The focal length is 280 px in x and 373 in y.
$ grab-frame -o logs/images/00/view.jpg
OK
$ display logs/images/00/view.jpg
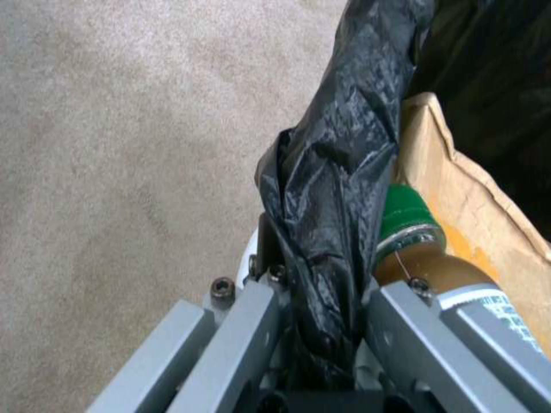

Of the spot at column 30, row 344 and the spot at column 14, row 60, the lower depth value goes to the spot at column 30, row 344.
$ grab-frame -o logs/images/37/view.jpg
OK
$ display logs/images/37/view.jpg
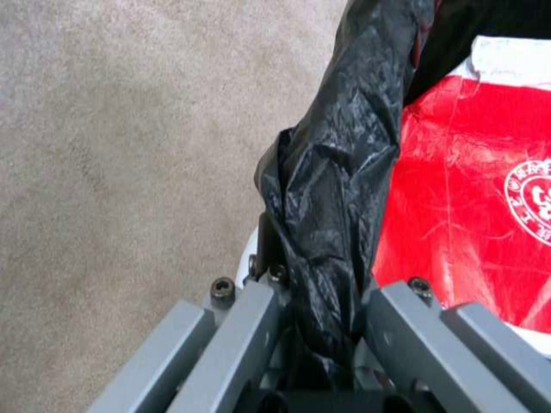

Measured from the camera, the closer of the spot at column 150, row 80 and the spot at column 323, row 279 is the spot at column 323, row 279.
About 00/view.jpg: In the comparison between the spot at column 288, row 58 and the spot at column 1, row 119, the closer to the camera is the spot at column 1, row 119.
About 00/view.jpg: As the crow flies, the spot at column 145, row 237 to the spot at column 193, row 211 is 88 mm.
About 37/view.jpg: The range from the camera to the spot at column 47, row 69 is 429 mm.
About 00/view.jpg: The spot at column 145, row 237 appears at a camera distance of 450 mm.
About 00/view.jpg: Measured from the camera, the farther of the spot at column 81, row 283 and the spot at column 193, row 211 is the spot at column 193, row 211.
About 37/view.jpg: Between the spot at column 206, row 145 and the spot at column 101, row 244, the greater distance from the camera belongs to the spot at column 206, row 145.
